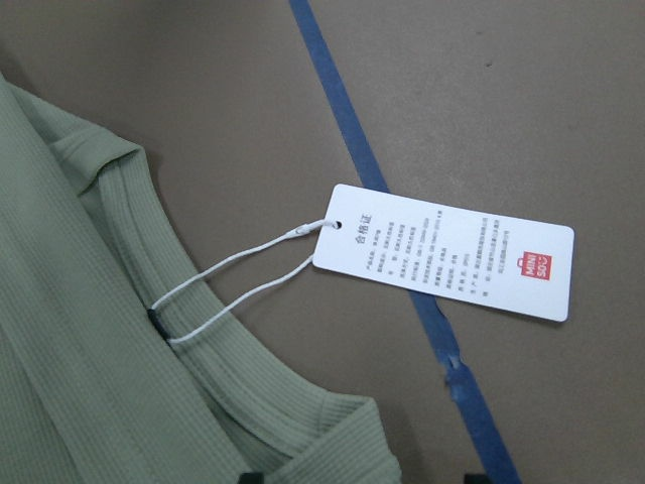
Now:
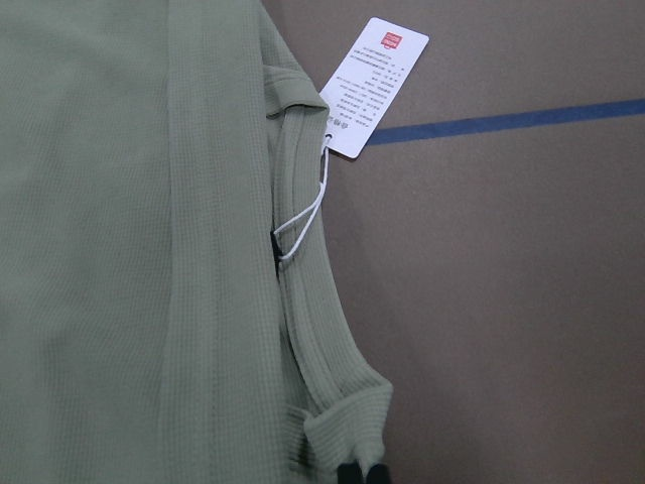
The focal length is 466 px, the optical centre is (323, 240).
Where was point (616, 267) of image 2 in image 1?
out of view
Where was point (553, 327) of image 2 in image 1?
out of view
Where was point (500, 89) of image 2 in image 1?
out of view
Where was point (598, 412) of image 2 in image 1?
out of view
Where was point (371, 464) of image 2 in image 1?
out of view
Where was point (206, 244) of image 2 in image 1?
out of view
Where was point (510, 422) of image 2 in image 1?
out of view
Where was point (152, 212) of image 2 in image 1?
out of view
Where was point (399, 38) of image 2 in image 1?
out of view
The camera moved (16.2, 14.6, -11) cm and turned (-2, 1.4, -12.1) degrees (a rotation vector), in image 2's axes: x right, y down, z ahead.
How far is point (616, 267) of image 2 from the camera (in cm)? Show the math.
In image 1: out of view, so can't triangulate
Estimated depth ≈ 23.3 cm
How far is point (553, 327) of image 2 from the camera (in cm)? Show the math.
In image 1: out of view, so can't triangulate
Estimated depth ≈ 22.2 cm
